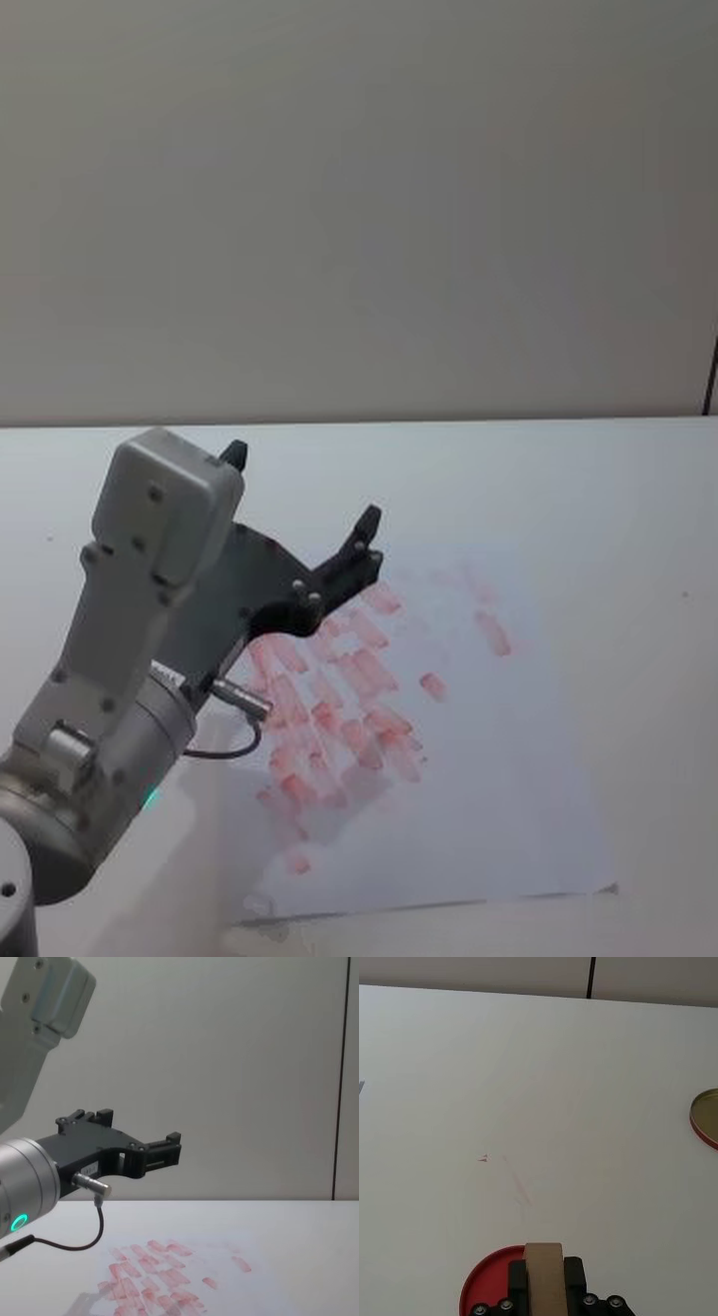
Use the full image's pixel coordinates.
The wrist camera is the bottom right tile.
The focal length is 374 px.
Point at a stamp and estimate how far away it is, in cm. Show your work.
Pixel: (545, 1302)
Edge pixels: (529, 1295), (566, 1294)
Apparent span = sqrt((566 - 529)^2 + (1295 - 1294)^2) = 37 px
Physical span ≈ 1.6 cm
Depth = focal length * physical span / apparent span = 374 * 1.6 / 37 = 16.2 cm
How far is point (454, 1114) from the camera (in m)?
0.277
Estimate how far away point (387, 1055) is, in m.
0.297
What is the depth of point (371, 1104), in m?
0.277
